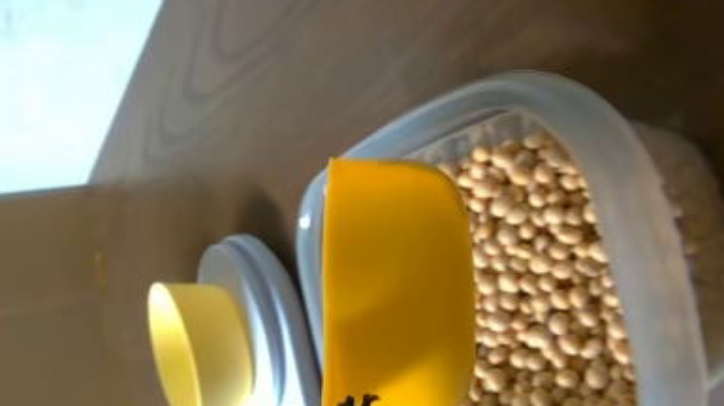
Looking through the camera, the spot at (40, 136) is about 88 cm away.
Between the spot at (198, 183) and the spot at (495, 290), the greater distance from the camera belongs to the spot at (198, 183).
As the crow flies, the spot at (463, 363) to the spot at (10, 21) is 61 cm.
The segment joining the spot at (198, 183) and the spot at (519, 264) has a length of 46 cm.
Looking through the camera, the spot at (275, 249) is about 46 cm away.
